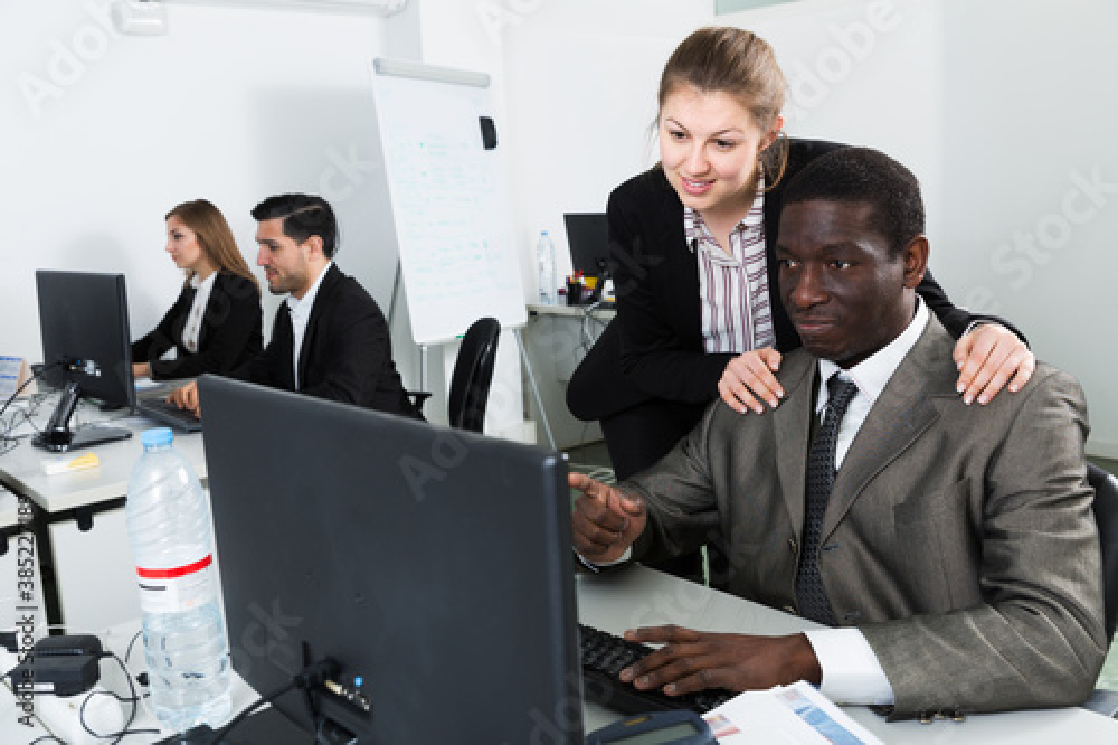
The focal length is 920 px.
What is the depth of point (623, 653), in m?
1.01
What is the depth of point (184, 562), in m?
1.10
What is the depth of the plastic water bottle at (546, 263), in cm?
468.4
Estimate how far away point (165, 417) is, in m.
2.62
